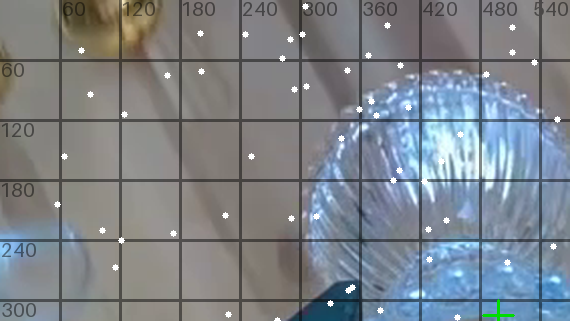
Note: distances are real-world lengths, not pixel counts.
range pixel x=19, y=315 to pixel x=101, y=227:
2.8 in
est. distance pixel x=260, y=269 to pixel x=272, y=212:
1.4 in
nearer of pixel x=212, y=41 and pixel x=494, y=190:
pixel x=494, y=190
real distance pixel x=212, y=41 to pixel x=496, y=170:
12.5 in
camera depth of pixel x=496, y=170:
5.8 in
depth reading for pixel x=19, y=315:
17.0 in
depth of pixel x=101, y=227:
17.0 in
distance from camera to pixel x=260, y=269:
15.8 in
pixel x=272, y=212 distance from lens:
16.0 in
